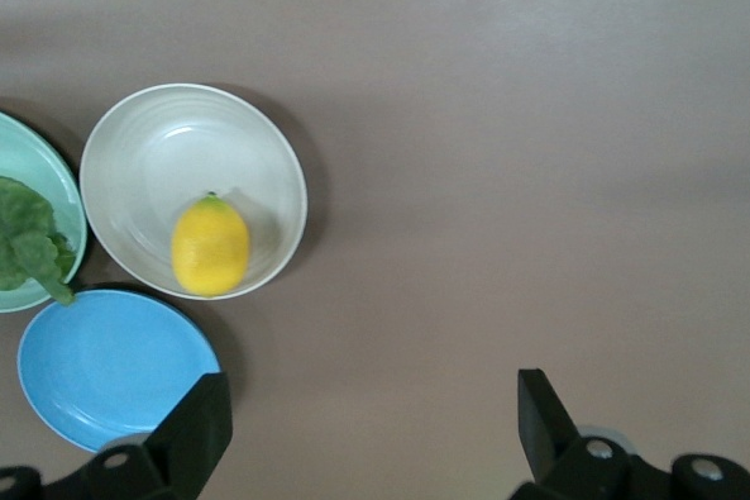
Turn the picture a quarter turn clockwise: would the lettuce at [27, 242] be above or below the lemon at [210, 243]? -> above
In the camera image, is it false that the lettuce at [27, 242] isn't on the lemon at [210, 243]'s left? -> yes
